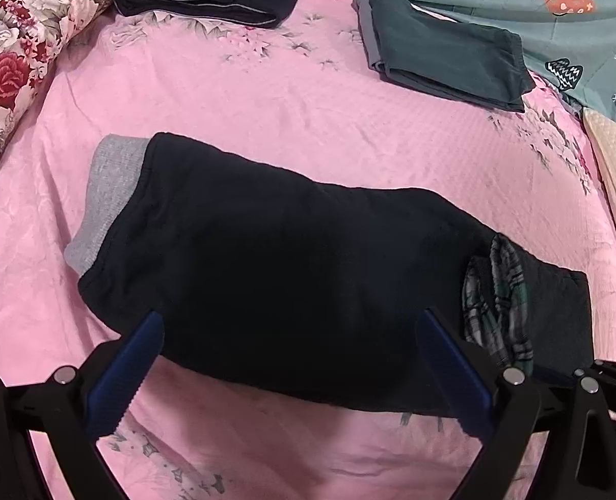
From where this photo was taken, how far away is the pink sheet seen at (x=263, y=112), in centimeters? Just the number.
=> 27.5
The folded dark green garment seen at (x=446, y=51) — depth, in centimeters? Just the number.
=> 34.0
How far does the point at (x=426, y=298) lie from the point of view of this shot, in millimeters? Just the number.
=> 221
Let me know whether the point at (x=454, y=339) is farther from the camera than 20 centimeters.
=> no
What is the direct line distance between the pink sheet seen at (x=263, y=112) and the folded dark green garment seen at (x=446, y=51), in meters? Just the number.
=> 0.286
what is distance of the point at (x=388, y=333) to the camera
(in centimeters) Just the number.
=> 20.1
